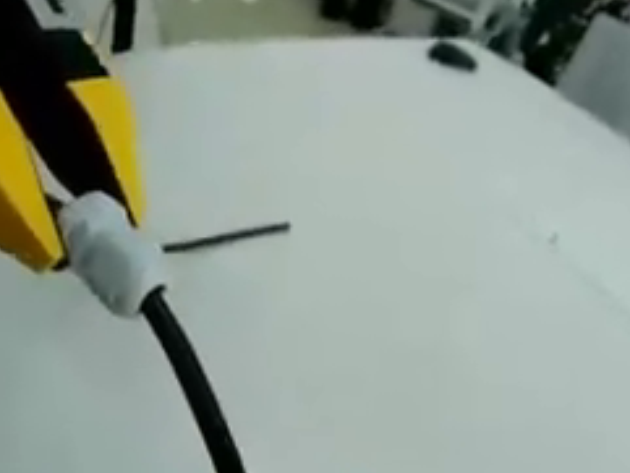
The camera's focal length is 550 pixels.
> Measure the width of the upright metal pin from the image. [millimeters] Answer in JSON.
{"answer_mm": null}
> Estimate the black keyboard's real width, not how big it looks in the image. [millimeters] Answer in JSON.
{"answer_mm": null}
